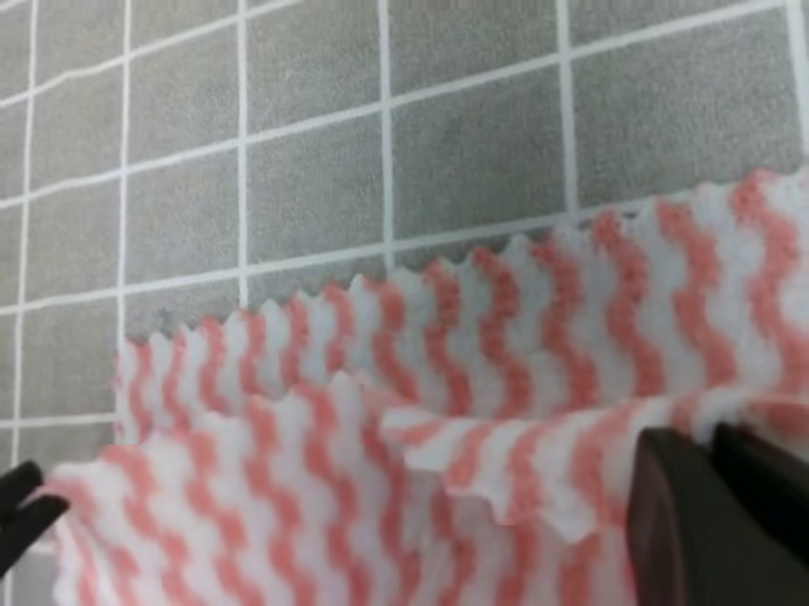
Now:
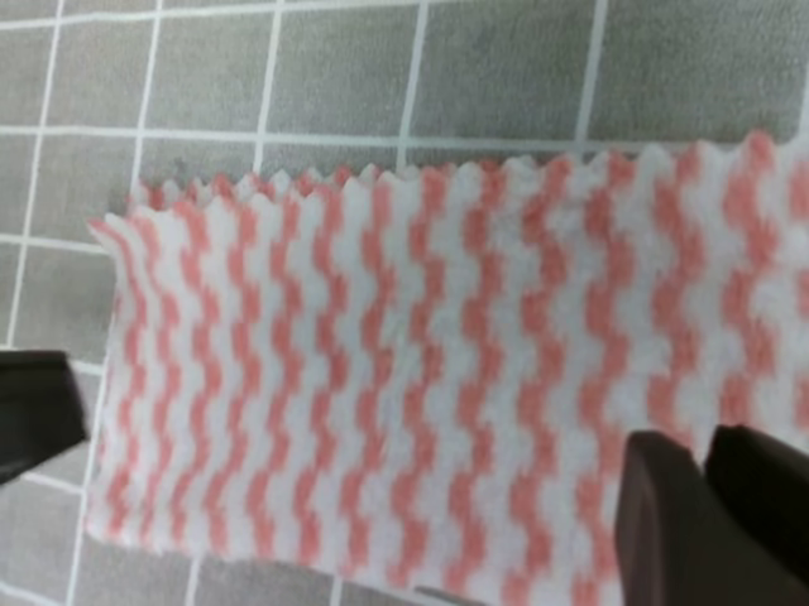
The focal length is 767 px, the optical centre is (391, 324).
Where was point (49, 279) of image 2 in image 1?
[45, 459]
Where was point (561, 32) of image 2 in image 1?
[530, 107]
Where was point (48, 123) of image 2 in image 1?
[27, 298]
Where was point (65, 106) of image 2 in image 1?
[41, 279]
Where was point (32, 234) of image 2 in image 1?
[22, 415]
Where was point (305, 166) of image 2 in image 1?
[292, 290]
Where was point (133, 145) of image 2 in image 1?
[115, 305]
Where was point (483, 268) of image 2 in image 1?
[499, 360]
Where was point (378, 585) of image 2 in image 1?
out of view
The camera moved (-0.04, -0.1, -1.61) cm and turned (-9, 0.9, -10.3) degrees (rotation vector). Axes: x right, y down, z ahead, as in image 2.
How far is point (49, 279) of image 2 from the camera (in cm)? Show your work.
Match in image 1: (45, 459)
Lens distortion: small
Without the rotation = (45, 459) rotated by (9, -0.9, 10.3) degrees = (26, 274)
Parallax in x = 26 − 49 = -23 px
Pixels from centre = 26 − 391 = -365 px
Depth = (focal length × move right − pixels from centre × move ahead) / parallax = (767 × (-0.04) − (-365) × (-1.61)) / (-23) = (-30.68 − 587.65) / (-23) = -618.33 / (-23) = 26.9 cm
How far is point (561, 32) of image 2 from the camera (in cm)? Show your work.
Match in image 1: (530, 107)
Lens distortion: small
Without the rotation = (530, 107) rotated by (9, -0.9, 10.3) degrees = (575, 1)
Parallax in y = 1 − 32 = -31 px
Pixels from centre = 1 − 324 = -323 px
Depth = (focal length × move down − pixels from centre × move ahead) / parallax = (767 × (-0.1) − (-323) × (-1.61)) / (-31) = (-76.7 − 520.03) / (-31) = -596.73 / (-31) = 19.2 cm
